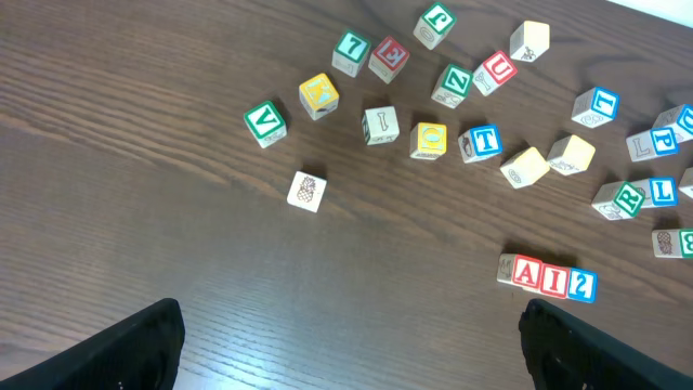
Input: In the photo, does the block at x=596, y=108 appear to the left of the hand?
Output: no
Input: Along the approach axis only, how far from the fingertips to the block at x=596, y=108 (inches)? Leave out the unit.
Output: 12.3
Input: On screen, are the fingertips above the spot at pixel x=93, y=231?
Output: no
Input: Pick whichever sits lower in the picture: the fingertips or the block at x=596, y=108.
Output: the fingertips
